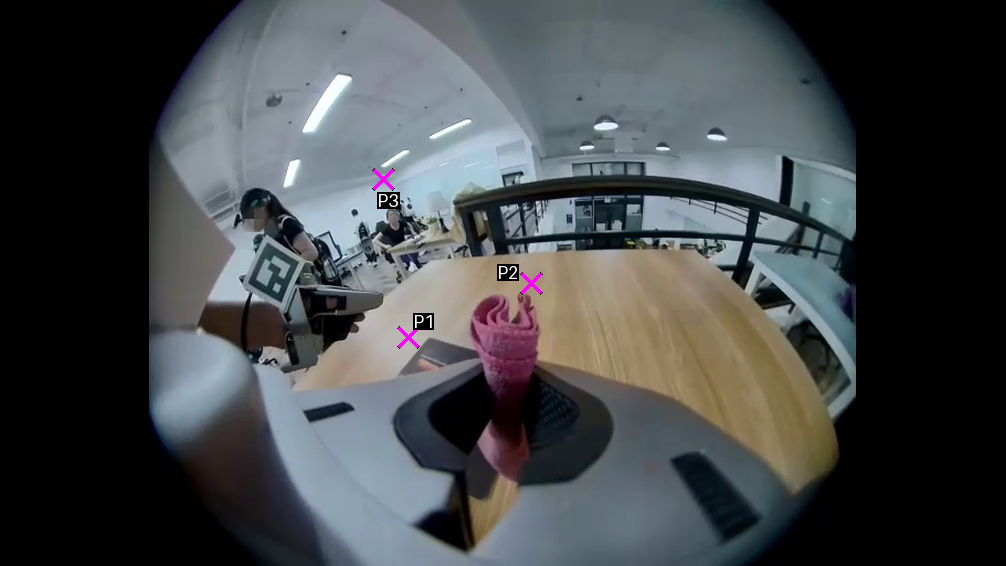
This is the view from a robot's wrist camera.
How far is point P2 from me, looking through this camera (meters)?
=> 0.462
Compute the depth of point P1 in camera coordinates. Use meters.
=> 0.346
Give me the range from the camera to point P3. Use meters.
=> 4.356
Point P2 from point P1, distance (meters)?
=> 0.349
